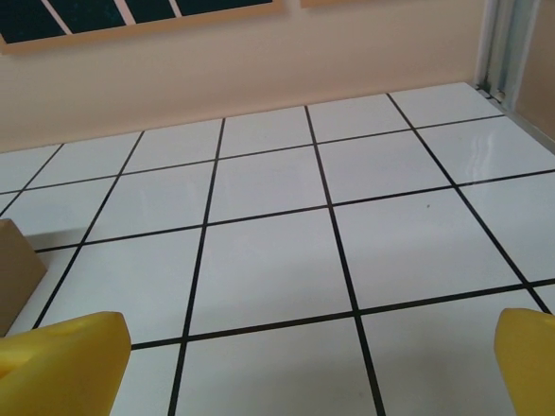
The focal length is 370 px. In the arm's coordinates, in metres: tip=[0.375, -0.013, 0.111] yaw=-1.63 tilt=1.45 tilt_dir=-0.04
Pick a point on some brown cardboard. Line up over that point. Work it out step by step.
Brown cardboard: pixel (22, 268)
Going straight down, the gripper lands: below the picture
Error right in the picture ≈ -0.206 m
Error up in the picture ≈ 0.122 m
Picture right, in the arm's axes = (cos(yaw), sin(yaw)) = (cos(-1.63), sin(-1.63)) = (-0.059, -0.998)
Picture up, in the arm's axes = (-sin(yaw), cos(yaw)) = (0.998, -0.059)
Move = error right * picture right + error up * picture up = -0.206 * (-0.059, -0.998) + 0.122 * (0.998, -0.059) = (0.134, 0.198) m
Target = tip + move = (0.375, -0.013) + (0.134, 0.198) = (0.509, 0.185) m
Distance to move = sqrt(0.134^2 + 0.198^2) = 0.239 m
Already lined up (within 0.02 m)? 0.239 >= 0.02, so no
